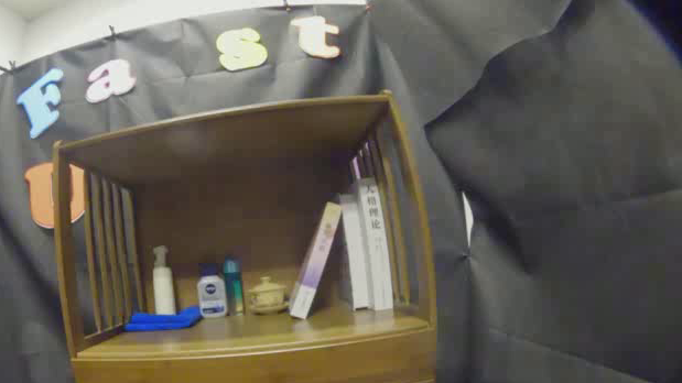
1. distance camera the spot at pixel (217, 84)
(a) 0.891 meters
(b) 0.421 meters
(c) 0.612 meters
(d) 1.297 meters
d
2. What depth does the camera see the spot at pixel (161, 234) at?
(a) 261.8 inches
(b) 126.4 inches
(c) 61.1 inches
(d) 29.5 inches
d
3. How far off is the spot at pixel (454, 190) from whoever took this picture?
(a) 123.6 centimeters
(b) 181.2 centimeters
a
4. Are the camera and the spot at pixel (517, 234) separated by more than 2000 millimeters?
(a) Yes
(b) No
b
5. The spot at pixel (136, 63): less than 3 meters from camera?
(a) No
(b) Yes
b
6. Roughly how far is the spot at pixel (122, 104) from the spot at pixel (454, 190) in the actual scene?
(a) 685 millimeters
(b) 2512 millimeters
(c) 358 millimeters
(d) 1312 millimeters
d
